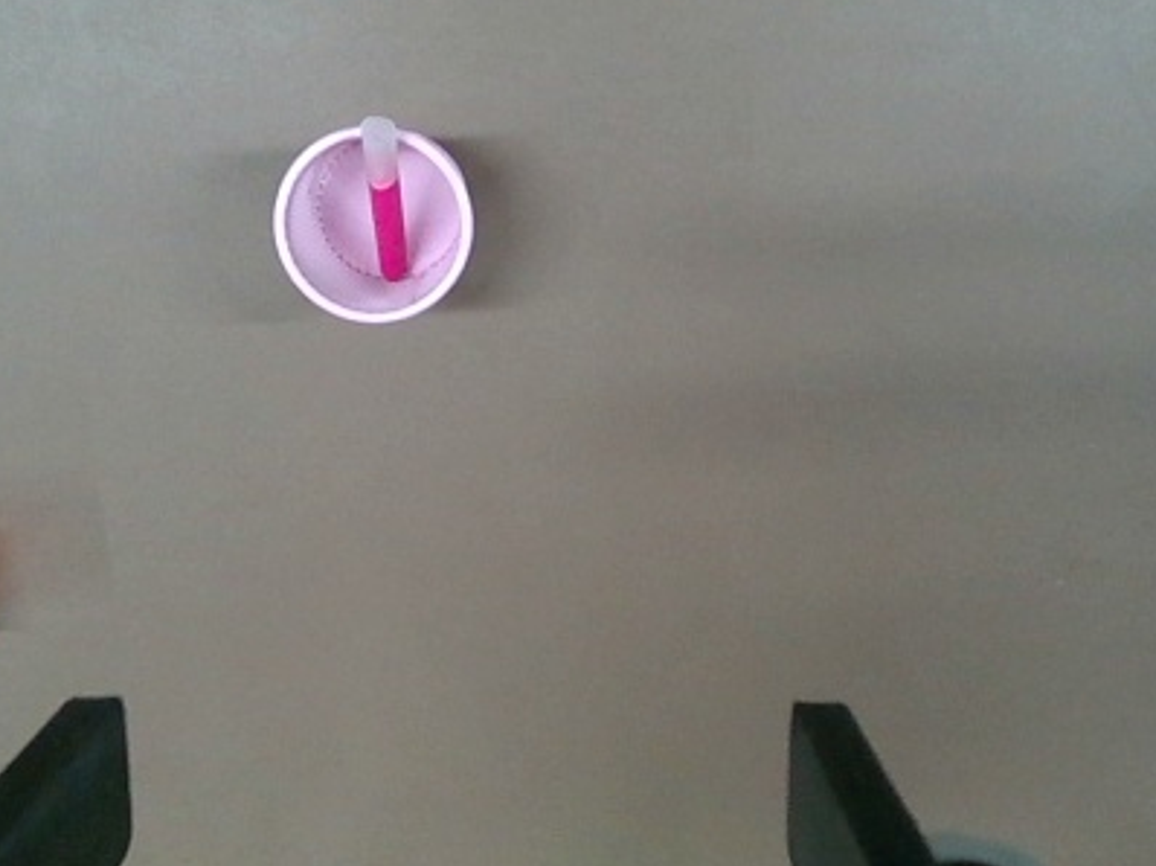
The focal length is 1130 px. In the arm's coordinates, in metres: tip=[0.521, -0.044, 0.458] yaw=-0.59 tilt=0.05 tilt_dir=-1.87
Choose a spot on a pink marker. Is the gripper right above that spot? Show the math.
Pink marker: pixel (379, 129)
Going straight down, the gripper lands at: (501, 342)
Gap right in the image ≈ -0.049 m
Gap up in the image ≈ 0.111 m
Image right, in the arm's axes = (cos(yaw), sin(yaw)) = (cos(-0.59), sin(-0.59)) = (0.831, -0.556)
Image up, in the arm's axes = (-sin(yaw), cos(yaw)) = (0.556, 0.831)
Move = gap right × image right + gap up × image up = -0.049 × (0.831, -0.556) + 0.111 × (0.556, 0.831) = (0.021, 0.119) m
Goal = tip + move = (0.521, -0.044) + (0.021, 0.119) = (0.542, 0.075) m
Length of the move = √(0.021² + 0.119²) = 0.121 m
Lined up (within 0.02 m)? 0.121 ≥ 0.02, so no
